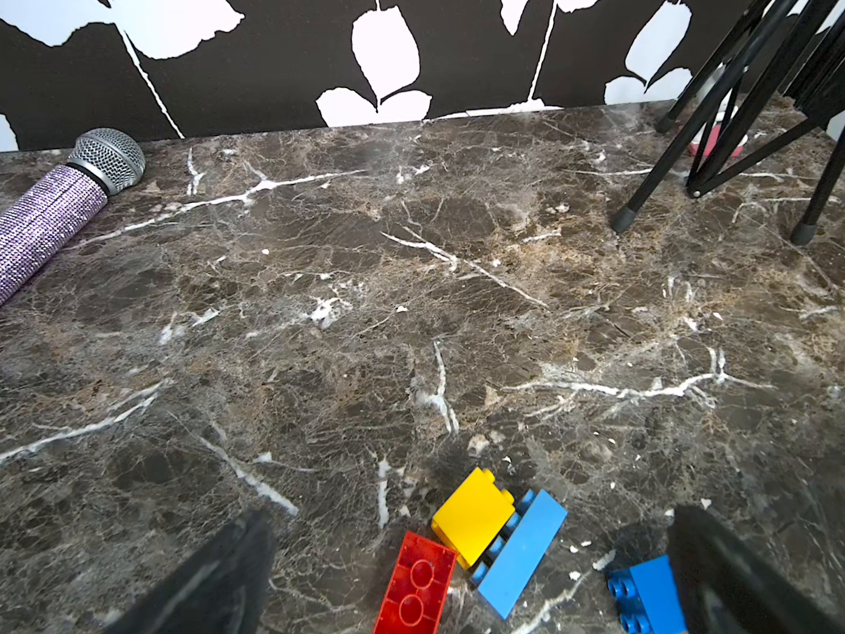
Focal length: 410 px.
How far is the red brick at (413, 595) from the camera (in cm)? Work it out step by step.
Actual size ~ 3.3 cm
Edges: (387, 586), (444, 606)
Size in pixels = sqrt((444 - 387)**2 + (606 - 586)**2) = 60 px
Depth = focal length * actual size / size in pixels = 410 * 3.3 / 60 = 22.6 cm
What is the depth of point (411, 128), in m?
0.495
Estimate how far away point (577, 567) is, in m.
0.255
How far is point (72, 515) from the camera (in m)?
0.244
